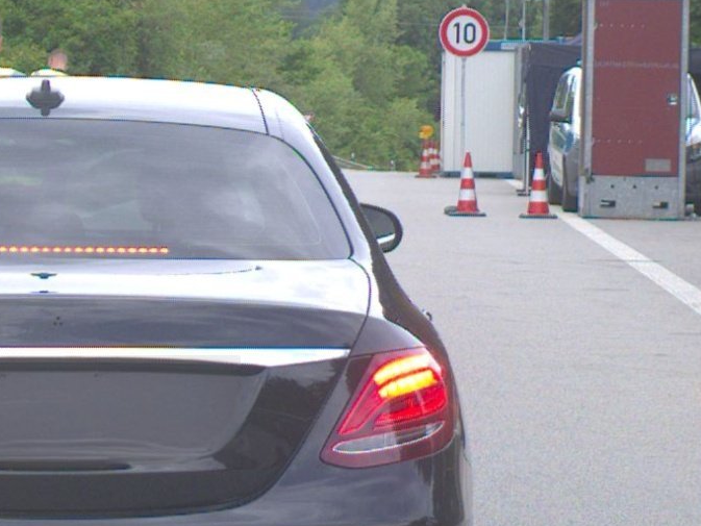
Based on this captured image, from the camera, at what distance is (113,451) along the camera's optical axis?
7.07 m

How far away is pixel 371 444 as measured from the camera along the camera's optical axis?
7.07 metres

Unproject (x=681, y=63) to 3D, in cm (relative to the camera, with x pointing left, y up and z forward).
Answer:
(-394, 236, 4241)

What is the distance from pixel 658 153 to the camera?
139 feet

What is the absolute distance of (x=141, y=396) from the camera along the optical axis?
6.98 m

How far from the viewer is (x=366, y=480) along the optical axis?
697cm

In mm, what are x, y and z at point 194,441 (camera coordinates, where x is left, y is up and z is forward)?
(310, -350, 7080)

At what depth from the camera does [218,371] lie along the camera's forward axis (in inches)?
273

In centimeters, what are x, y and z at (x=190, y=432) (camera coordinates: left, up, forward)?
(31, -33, 697)

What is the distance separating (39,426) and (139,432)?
221mm

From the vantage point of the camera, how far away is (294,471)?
274 inches

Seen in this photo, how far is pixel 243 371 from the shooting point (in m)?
6.95

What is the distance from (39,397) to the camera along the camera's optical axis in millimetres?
6959
